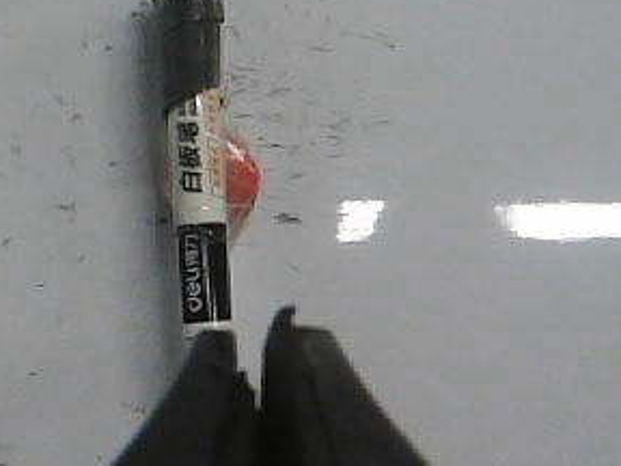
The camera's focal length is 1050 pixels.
- Estimate the real-world distance between the spot at pixel <70, 141> and the spot at pixel <149, 344>. Round it.
- approx. 0.07 meters
- Estimate the distance from the camera to the spot at pixel <415, 288>. Round it.
- approx. 0.33 meters
- Depth estimate for the spot at pixel <486, 104>, please. Round it.
- approx. 0.33 meters
- the depth at the spot at pixel <387, 290>? Round it.
- approx. 0.33 meters
- The spot at pixel <149, 344> is how far from the camera? Round it.
- approx. 0.32 meters
- dist the spot at pixel <266, 329> to the spot at pixel <415, 288>? Round it.
- approx. 0.05 meters
- I need to know if the spot at pixel <266, 329> is closer than 0.2 meters to the camera. Return a boolean.
- false
- What is the direct line distance between the spot at pixel <486, 104> and the spot at pixel <102, 391>? Round it.
- approx. 0.15 meters
